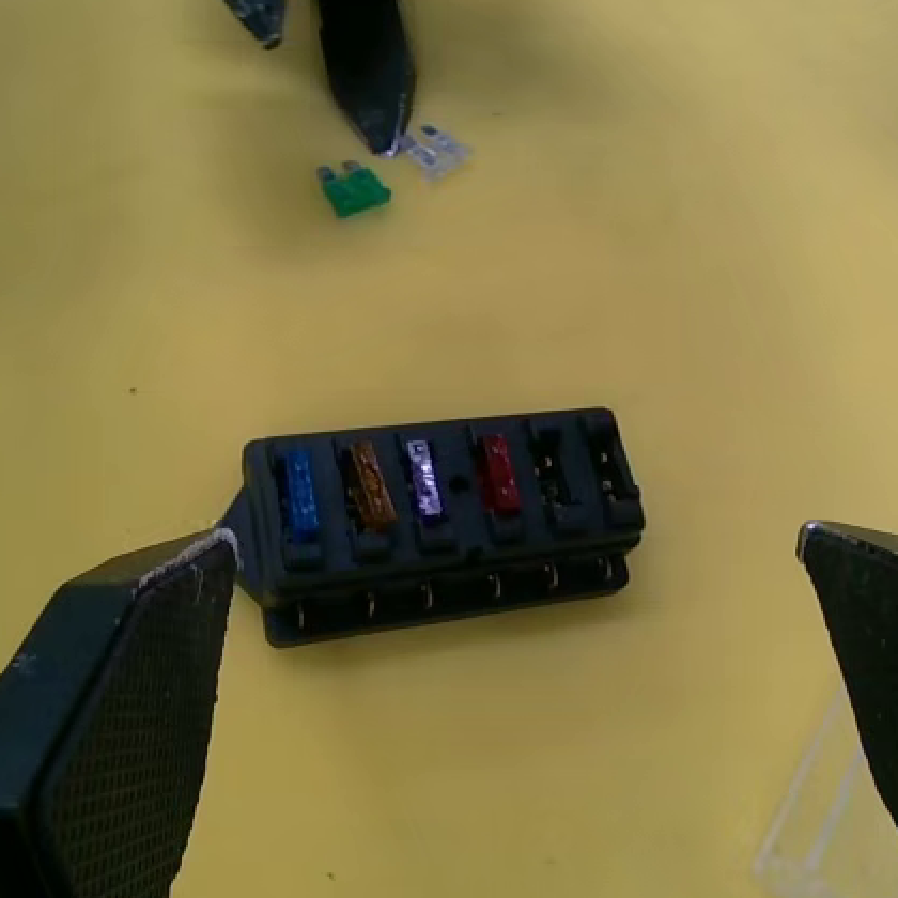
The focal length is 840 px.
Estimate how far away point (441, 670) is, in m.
0.21
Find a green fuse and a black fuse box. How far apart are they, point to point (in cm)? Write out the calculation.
Green fuse: pixel (353, 191), depth ≈ 24.9 cm
Black fuse box: pixel (373, 529), depth ≈ 18.4 cm
Offset in the image plane ≈ 9.7 cm
Depth offset = 24.9 − 18.4 = 6.5 cm
Total distance = √(offset in the image plane² + depth offset²) = √(9.7² + 6.5²) = 11.7 cm
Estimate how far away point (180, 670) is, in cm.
8.2
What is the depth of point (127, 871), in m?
0.07
